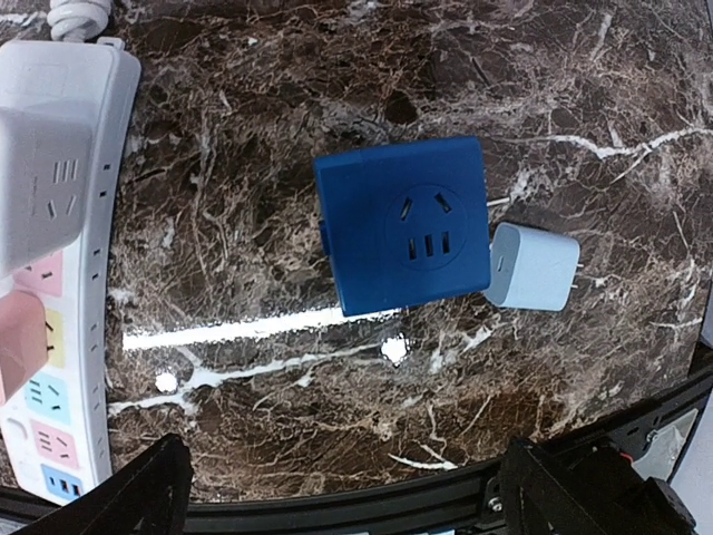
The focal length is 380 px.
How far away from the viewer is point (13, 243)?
89mm

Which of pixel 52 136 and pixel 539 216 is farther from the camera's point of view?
pixel 539 216

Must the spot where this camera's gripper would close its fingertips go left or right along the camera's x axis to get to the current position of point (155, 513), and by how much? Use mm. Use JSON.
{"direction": "left", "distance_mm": 48}

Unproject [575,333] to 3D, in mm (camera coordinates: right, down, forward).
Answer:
(156, 45, 225)

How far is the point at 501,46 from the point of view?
0.168 meters

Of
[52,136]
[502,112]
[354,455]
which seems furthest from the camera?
[354,455]

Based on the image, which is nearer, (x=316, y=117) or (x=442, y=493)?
(x=316, y=117)

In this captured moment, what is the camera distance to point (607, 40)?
6.68 inches

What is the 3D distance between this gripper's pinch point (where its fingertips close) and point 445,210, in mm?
88

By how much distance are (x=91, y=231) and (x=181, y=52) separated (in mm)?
95

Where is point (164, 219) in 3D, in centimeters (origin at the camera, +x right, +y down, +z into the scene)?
(-9.1, -2.5, 17.6)

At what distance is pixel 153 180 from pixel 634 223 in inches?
11.58

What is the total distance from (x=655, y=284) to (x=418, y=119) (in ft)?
0.733

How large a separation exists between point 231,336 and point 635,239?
268mm

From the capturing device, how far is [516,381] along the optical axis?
23.0 cm

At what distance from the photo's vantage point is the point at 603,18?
0.542ft

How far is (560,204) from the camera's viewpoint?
0.197 metres

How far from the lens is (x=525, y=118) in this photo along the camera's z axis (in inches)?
7.11

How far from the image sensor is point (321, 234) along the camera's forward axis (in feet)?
0.630

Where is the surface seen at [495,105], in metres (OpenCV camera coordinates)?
(0.078, -0.085, 0.177)

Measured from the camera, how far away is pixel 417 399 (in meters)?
0.223

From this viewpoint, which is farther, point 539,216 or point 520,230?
point 539,216

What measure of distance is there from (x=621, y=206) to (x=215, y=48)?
0.836 ft

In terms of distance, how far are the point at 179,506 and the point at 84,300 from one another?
0.119 m

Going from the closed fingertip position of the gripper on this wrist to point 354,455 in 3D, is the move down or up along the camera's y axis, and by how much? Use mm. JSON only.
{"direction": "down", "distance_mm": 71}

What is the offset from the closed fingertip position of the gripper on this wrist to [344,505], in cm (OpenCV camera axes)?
(-0.1, 12.4, 15.3)

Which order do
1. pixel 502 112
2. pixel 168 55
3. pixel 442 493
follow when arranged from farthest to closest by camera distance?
pixel 442 493 → pixel 502 112 → pixel 168 55
